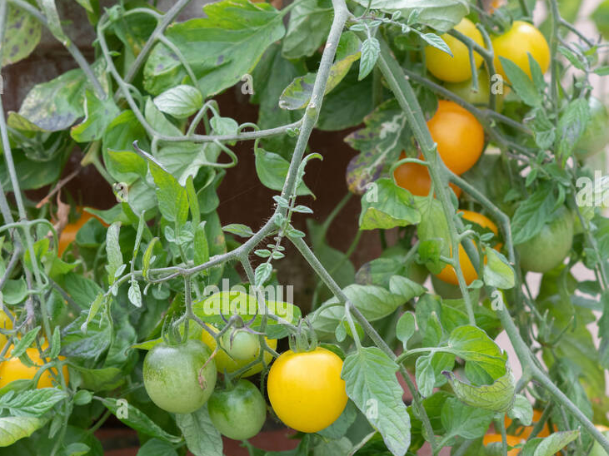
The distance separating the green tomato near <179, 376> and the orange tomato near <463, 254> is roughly 162 mm.
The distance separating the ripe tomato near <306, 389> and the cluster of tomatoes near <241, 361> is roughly 44 mm.
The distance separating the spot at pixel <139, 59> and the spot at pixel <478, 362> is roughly 190 mm.
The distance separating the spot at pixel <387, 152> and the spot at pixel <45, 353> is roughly 169 mm.
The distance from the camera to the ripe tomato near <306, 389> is 563 mm.
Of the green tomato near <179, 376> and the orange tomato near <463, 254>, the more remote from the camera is the orange tomato.
